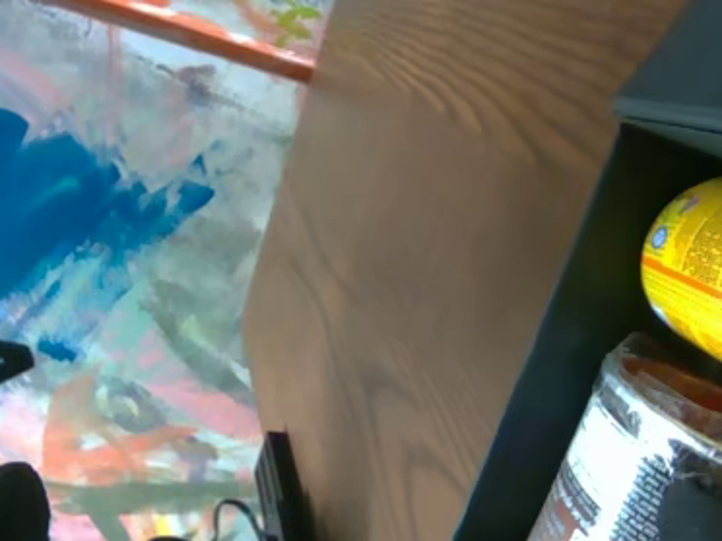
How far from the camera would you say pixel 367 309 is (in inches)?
21.52

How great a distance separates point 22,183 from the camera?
90.0 centimetres

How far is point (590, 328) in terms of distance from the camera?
0.697 ft

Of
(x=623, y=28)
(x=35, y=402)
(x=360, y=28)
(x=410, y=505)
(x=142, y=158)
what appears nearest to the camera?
(x=623, y=28)

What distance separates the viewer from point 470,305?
39.7 cm

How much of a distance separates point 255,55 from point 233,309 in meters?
0.42

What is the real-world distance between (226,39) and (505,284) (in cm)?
67.2

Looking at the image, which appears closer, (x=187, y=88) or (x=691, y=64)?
(x=691, y=64)

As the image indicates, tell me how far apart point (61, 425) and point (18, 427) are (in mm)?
69

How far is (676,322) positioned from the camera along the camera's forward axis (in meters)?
0.19

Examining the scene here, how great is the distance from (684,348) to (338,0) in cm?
74.2

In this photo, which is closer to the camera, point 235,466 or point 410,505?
point 410,505

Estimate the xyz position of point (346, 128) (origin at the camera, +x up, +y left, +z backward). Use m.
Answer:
(0.157, 0.017, -0.701)

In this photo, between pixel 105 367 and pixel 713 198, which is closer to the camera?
pixel 713 198

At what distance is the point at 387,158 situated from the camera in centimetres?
57.3

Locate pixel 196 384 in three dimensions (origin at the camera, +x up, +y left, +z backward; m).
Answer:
(-0.206, 0.295, -1.123)

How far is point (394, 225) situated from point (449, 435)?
0.20 m

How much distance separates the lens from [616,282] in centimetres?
20.9

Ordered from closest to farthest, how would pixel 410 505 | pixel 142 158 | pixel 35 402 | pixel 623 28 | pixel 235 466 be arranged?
pixel 623 28
pixel 410 505
pixel 142 158
pixel 35 402
pixel 235 466

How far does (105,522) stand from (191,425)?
286 millimetres

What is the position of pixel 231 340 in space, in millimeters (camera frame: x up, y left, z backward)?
(-123, 227, -1101)

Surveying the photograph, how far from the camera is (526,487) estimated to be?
22.6 centimetres

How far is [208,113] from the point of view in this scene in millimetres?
922
